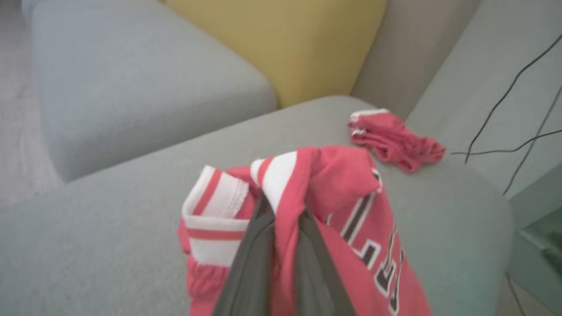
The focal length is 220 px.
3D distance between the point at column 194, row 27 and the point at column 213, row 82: 483 millimetres
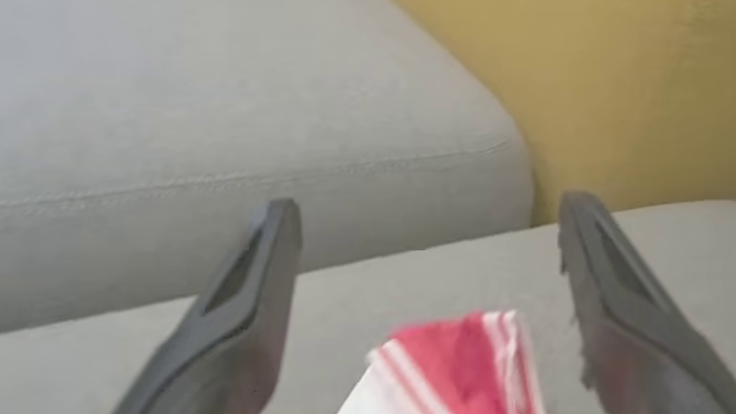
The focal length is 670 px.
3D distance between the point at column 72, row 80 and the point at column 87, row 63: 28 millimetres
